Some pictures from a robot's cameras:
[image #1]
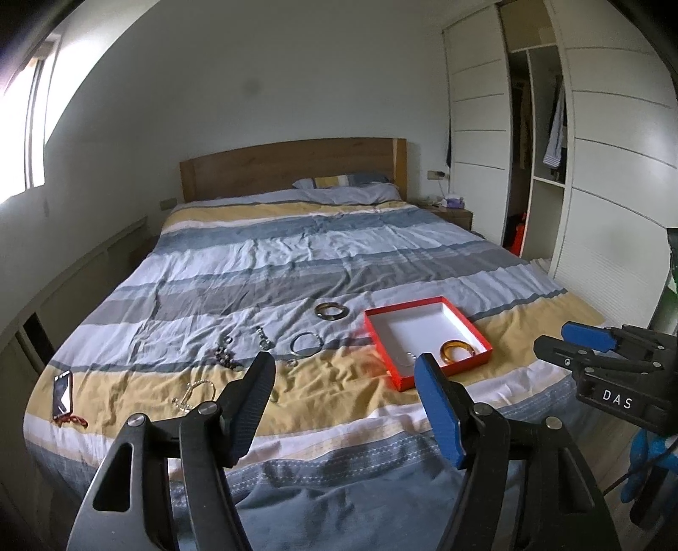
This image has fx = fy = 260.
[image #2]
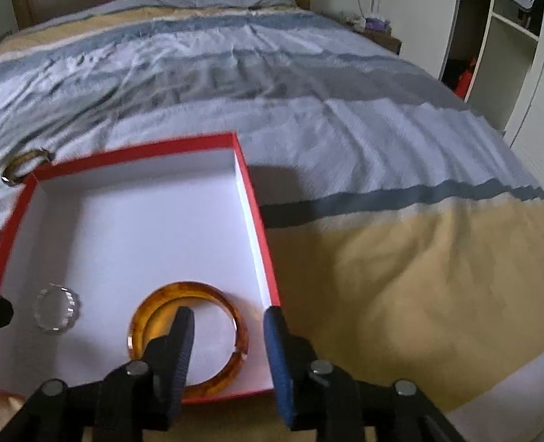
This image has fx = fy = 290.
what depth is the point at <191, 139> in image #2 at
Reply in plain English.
Around 0.24 m.
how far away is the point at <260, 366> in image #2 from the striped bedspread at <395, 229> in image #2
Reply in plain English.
It comes to 0.16 m.
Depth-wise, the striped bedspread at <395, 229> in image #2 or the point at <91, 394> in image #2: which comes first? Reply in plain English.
That's the point at <91, 394> in image #2.
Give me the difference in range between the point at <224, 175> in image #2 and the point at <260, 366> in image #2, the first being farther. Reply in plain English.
I'd say 0.10 m.
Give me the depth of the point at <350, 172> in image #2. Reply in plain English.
It's roughly 0.27 m from the lens.
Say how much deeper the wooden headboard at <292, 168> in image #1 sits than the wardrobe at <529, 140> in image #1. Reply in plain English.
My estimate is 0.62 m.
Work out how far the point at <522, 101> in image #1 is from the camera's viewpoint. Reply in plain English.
Roughly 1.10 m from the viewpoint.
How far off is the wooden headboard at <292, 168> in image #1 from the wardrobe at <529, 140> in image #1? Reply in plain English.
approx 1.78 m
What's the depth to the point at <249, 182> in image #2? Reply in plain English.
That's 0.20 m.
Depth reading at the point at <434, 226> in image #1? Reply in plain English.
I'd estimate 1.25 m.
